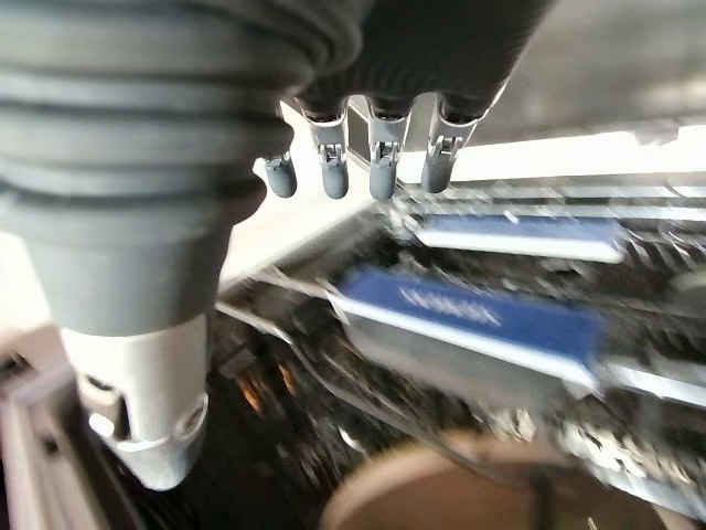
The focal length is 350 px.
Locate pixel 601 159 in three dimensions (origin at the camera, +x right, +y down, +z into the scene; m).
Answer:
(0.272, -0.125, 0.357)

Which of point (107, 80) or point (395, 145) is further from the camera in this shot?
point (395, 145)

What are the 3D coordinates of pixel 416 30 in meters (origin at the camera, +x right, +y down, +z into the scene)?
(0.014, -0.044, 0.061)

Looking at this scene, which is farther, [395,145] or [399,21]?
[395,145]

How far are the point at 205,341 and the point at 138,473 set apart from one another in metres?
0.04

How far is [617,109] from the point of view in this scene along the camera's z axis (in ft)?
1.07

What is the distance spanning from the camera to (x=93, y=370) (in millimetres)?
65

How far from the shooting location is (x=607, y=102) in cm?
32.9

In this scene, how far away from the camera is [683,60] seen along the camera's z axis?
0.27 meters

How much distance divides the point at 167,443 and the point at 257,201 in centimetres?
6.0

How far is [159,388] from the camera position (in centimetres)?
7.0

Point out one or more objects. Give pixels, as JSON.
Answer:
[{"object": "rack", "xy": [498, 320]}]

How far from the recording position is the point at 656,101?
0.998 feet

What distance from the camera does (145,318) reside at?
0.199 ft

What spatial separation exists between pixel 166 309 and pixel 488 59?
0.08 metres

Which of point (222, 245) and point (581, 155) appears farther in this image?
point (581, 155)

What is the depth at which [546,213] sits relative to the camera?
388 mm

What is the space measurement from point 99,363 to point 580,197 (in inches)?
17.64
